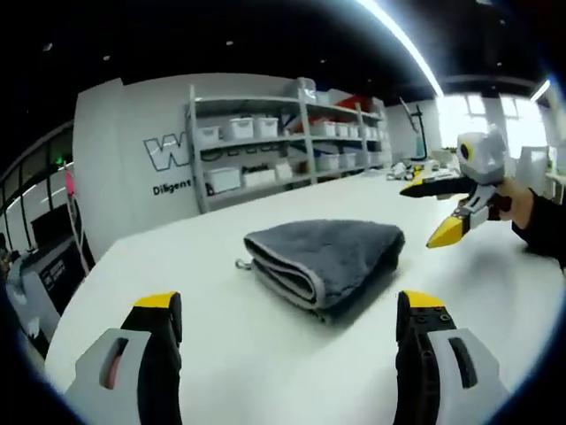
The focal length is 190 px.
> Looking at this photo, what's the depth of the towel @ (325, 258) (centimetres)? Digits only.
20.2
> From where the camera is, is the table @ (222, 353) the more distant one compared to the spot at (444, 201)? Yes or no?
no
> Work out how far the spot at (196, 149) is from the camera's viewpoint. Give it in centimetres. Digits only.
176.6
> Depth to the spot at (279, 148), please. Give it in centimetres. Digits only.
310.0
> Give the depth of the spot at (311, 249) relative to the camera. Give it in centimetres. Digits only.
22.9
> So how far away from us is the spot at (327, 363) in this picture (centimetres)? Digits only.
12.2
